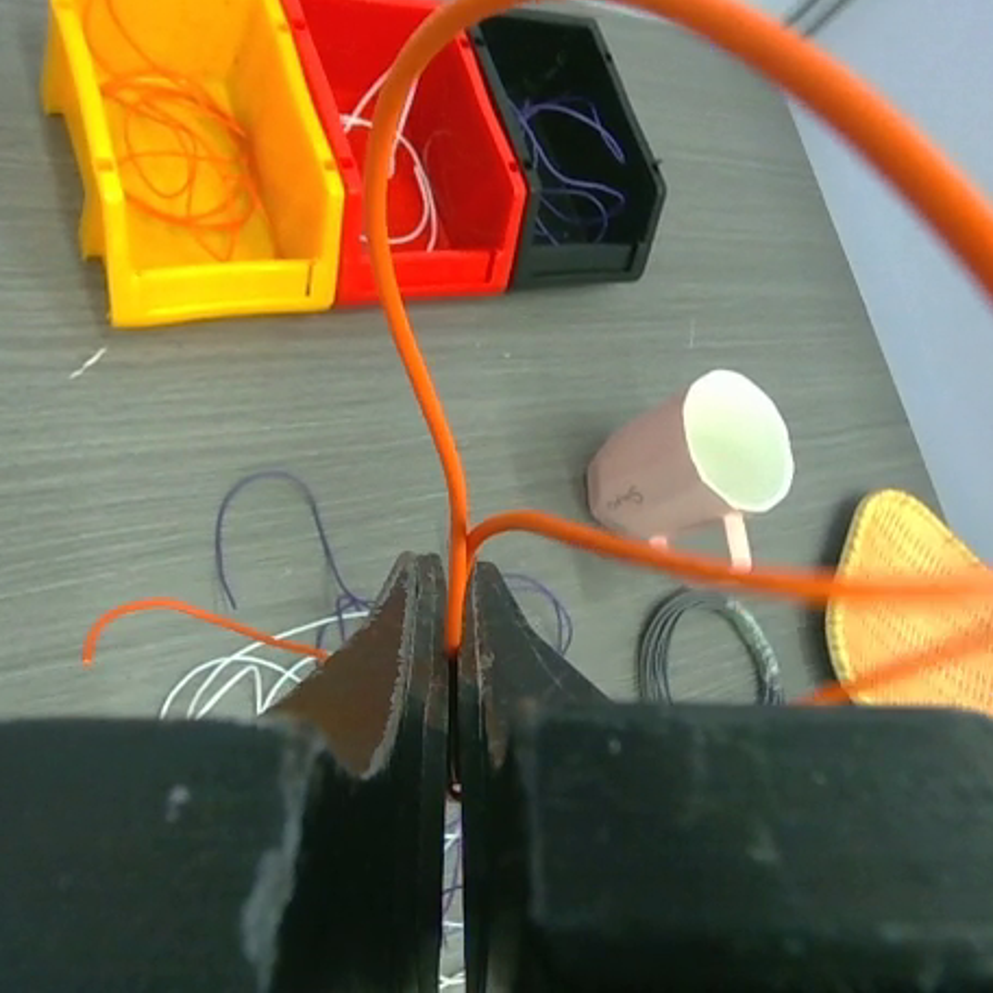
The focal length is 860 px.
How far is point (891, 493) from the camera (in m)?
0.68
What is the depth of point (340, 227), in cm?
45.6
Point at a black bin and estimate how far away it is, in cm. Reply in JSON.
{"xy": [593, 207], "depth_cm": 61.3}
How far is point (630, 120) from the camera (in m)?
0.58
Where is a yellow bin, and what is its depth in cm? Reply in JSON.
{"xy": [207, 29], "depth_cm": 47.4}
